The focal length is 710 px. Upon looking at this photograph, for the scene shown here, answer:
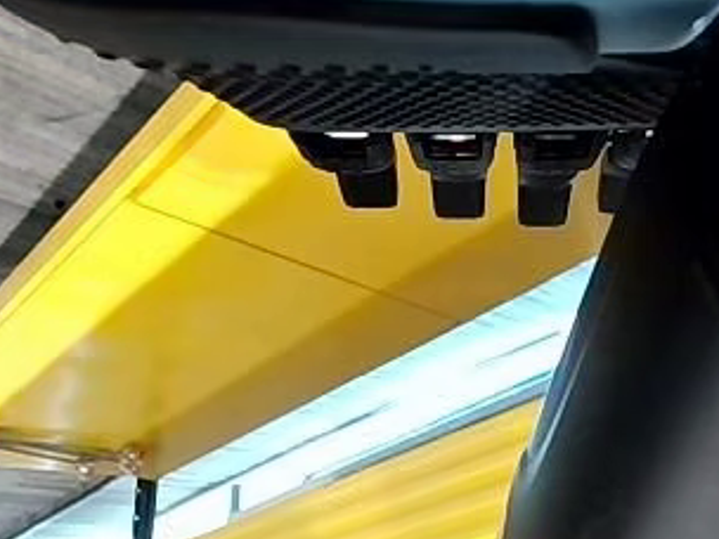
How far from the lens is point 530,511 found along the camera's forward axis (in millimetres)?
87

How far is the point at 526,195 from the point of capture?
15.2 centimetres

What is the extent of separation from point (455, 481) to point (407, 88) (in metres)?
0.234

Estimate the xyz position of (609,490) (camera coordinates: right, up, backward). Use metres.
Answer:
(0.025, -0.023, -0.069)

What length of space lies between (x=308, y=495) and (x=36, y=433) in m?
0.908

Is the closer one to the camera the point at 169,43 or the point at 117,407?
the point at 169,43

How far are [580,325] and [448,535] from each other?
0.226 m

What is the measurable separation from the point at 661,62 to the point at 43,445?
125.4 cm

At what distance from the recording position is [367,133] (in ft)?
0.352

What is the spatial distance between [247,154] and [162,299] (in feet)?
0.872

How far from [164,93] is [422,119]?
782 millimetres

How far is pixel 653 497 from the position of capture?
6.5 cm

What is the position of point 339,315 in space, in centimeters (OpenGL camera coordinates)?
(-2.1, -5.4, -86.9)

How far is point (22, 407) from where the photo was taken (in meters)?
1.065

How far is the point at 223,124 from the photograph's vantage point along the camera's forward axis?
590mm

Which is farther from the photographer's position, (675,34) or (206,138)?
(206,138)

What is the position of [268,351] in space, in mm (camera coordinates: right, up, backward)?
(-110, -102, -941)

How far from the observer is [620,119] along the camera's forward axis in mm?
80

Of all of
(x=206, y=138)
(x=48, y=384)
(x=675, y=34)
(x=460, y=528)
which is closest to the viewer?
(x=675, y=34)

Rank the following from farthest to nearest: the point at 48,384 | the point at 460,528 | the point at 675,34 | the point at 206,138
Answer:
1. the point at 48,384
2. the point at 206,138
3. the point at 460,528
4. the point at 675,34

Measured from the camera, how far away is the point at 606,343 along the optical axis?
68mm

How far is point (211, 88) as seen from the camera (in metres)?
0.080

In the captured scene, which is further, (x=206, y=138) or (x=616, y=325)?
(x=206, y=138)
